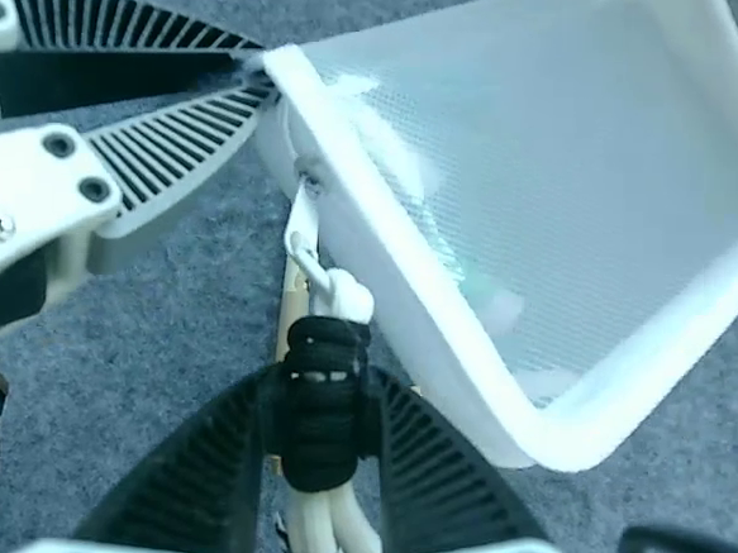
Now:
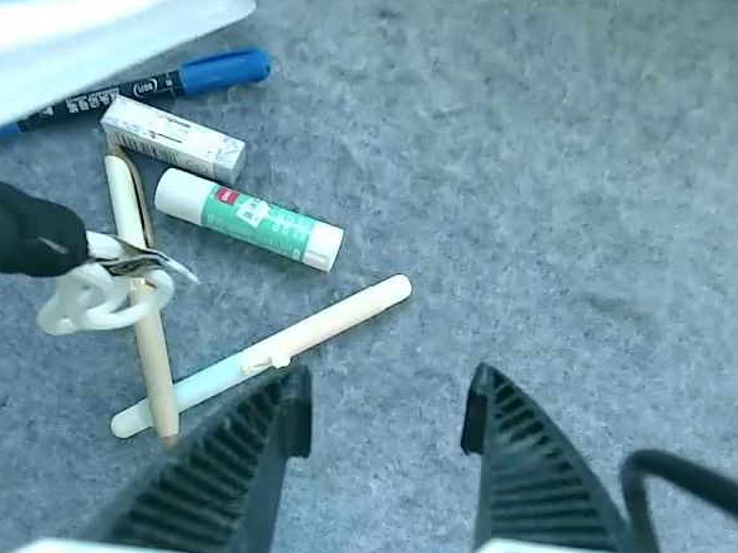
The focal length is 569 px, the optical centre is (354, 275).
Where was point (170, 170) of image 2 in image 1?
hidden
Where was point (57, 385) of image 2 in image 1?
[171, 359]
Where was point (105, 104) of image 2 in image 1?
hidden
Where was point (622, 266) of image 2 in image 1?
out of view
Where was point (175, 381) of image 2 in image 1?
hidden
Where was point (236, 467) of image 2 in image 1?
on the gripper
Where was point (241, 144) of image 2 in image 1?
[439, 178]
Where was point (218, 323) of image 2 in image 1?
hidden
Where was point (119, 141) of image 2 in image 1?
hidden
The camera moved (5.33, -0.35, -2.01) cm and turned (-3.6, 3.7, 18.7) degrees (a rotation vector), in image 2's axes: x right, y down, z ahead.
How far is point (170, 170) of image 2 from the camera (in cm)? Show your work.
Match in image 1: hidden, so can't triangulate
Depth by eye ≈ 25.4 cm
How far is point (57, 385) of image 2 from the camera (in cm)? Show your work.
Match in image 1: (171, 359)
Lens distortion: small
With the camera's turn undone = (171, 359) rotated by (3.6, -3.7, -18.7) degrees = (164, 385)
Shift in x = 164 - 57 = 107 px
Pixels from centre = 164 - 354 = -190 px
Depth = (focal length × move right - pixels from centre × move ahead) / shift = (569 × 5.33 - (-190) × (-2.01)) / 107 = (3032.77 - 381.9) / 107 = 2650.87 / 107 = 24.8 cm
